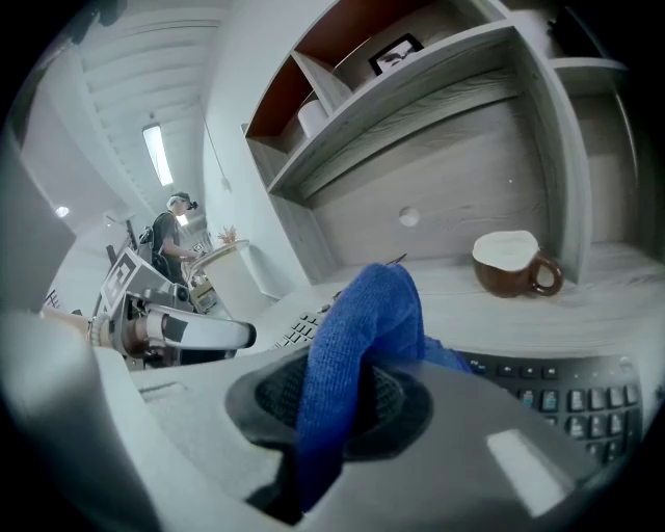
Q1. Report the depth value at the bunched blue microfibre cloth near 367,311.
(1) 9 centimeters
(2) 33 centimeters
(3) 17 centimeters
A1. 1

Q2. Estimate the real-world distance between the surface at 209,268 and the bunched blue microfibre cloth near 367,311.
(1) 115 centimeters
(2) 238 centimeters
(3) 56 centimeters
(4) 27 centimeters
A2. 1

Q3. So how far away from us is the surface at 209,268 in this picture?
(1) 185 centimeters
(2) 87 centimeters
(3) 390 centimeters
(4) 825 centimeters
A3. 2

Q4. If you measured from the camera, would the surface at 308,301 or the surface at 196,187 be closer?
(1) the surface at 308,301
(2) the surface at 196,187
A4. 1

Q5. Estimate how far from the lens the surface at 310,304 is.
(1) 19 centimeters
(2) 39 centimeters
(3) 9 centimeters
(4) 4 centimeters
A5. 2

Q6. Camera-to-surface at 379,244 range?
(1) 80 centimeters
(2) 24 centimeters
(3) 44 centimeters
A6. 3

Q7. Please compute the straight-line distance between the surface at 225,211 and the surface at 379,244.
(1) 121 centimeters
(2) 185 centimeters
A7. 2

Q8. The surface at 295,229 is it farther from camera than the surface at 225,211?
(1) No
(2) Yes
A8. 1

